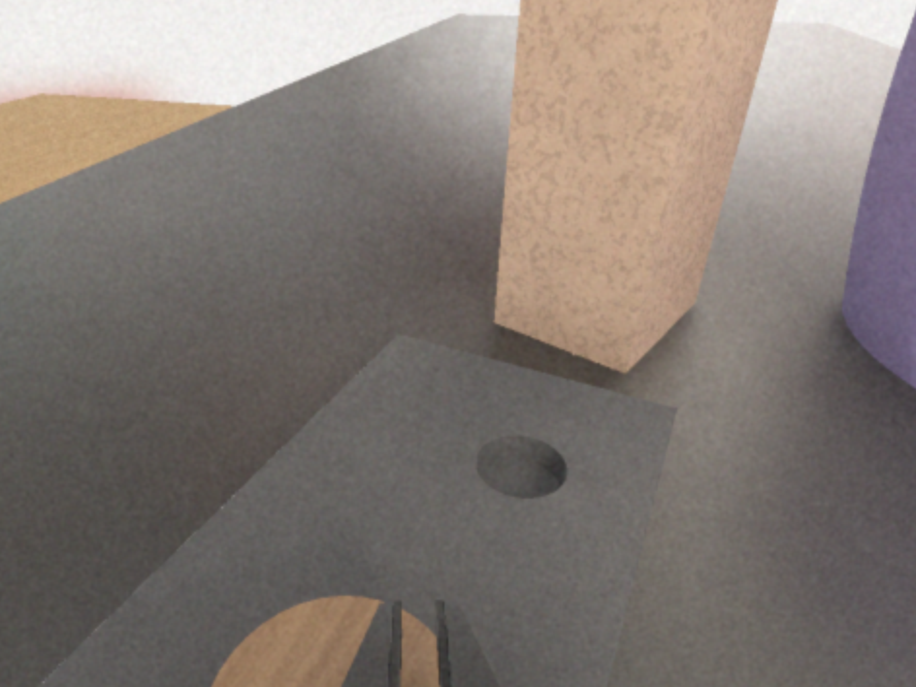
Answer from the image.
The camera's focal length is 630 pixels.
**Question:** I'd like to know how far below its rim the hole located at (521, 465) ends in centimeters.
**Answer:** 1.0 centimetres

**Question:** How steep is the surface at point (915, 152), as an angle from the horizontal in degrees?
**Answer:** 84°

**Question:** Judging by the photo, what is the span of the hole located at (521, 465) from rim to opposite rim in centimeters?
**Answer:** 2.6 centimetres

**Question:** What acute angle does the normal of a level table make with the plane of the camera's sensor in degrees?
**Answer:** 32°

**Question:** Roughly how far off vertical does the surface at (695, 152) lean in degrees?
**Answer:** 0°

